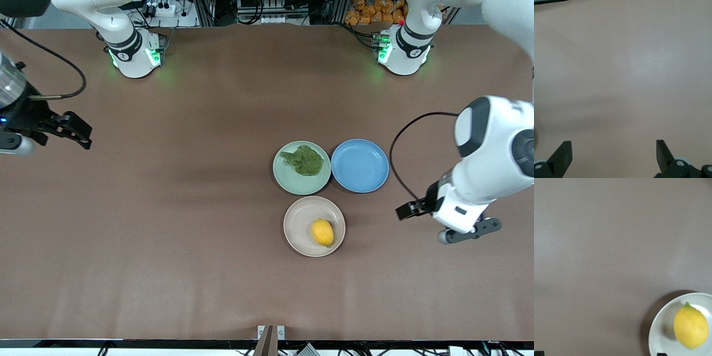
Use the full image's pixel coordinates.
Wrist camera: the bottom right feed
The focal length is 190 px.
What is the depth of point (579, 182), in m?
0.37
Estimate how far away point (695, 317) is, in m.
0.36
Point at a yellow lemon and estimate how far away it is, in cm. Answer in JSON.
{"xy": [691, 326], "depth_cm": 35.9}
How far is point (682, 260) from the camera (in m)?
0.41
